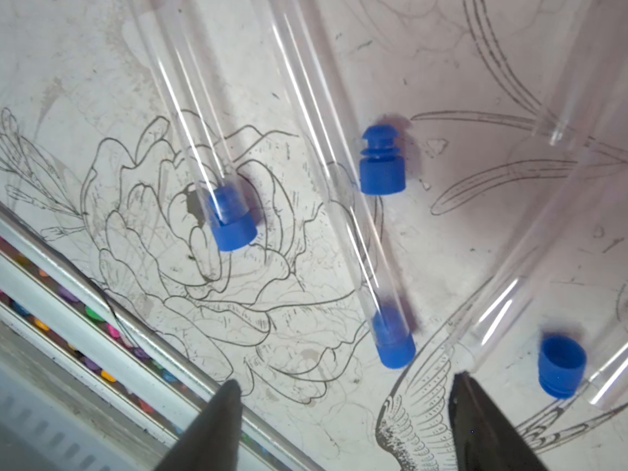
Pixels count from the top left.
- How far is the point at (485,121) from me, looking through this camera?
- 114 mm
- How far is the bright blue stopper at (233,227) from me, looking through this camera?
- 139 mm
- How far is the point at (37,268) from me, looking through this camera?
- 195 mm
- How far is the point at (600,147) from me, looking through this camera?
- 109 mm
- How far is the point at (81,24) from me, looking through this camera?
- 132 mm
